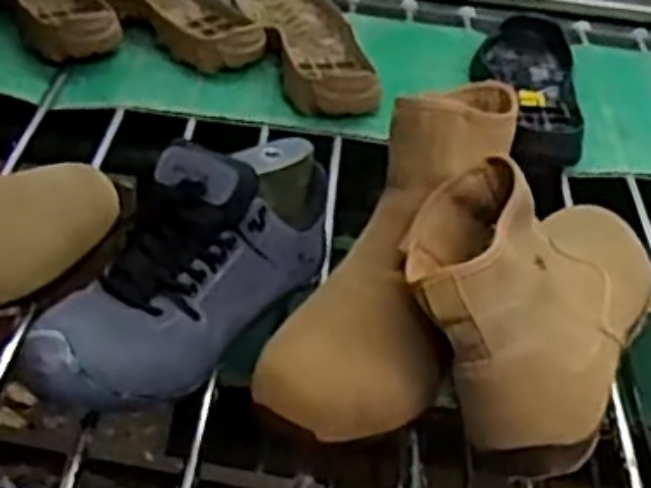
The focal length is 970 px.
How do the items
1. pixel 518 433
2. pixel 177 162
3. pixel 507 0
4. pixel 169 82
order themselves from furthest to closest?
pixel 507 0, pixel 169 82, pixel 177 162, pixel 518 433

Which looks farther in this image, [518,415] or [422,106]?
[422,106]

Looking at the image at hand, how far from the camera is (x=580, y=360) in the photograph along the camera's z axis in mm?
599

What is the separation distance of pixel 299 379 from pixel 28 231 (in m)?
0.227

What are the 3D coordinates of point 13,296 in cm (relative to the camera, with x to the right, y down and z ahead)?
(-21.4, 3.6, 65.1)

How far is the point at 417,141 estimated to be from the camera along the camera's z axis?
0.629m

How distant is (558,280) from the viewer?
0.631 m

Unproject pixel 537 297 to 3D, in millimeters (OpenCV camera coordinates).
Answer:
(126, 33, 586)

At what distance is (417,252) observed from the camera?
0.610m

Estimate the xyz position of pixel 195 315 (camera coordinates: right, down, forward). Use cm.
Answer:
(-8.3, 4.5, 61.1)

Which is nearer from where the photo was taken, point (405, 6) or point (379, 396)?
point (379, 396)

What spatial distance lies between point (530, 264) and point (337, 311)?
0.391 feet

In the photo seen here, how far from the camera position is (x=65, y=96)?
922 mm

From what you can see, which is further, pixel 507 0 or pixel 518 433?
pixel 507 0

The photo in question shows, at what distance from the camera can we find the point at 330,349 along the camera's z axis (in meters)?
0.581

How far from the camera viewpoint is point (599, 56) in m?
1.124

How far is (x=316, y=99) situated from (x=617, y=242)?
0.319 m

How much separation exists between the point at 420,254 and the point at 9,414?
0.466 meters

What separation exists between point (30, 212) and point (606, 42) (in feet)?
2.495

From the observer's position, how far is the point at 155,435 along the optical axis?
2.903 feet

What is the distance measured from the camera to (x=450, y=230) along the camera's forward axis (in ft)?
2.064

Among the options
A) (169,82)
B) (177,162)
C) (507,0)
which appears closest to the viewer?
(177,162)

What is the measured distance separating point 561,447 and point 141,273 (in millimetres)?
277
